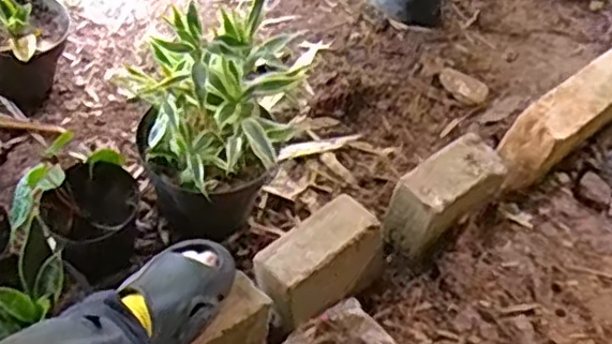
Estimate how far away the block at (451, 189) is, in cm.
109.5
